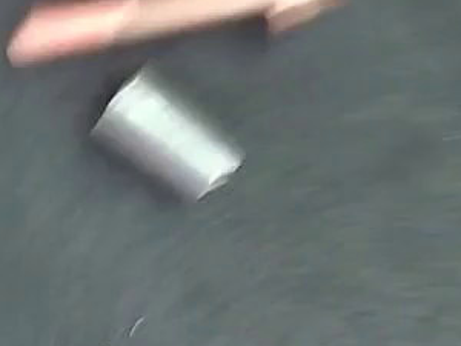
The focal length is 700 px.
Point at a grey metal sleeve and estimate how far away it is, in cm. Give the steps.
Location: (149, 123)
Edges: (114, 97), (218, 187)
Size in pixels = √((218 - 114)² + (187 - 97)²) = 138 px
Physical size ≈ 3.9 cm
Distance = focal length · physical size / size in pixels = 700 · 3.9 / 138 = 19.8 cm
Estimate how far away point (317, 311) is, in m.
0.22
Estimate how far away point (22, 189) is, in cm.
20.4
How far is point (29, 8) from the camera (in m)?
0.18
